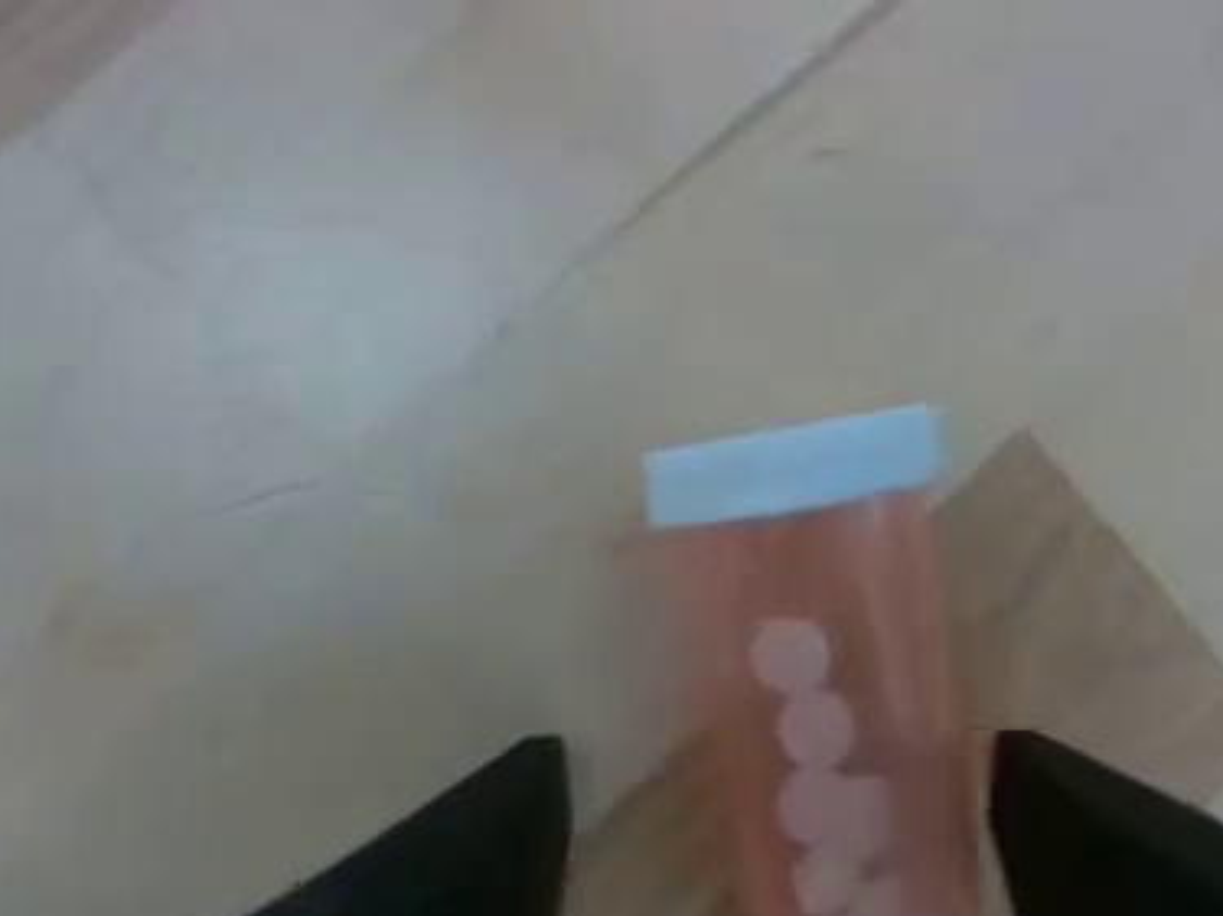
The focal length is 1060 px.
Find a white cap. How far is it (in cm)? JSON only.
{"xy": [787, 467], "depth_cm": 9.6}
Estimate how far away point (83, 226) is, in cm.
10.0
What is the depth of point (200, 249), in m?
0.101
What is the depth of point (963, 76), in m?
0.108
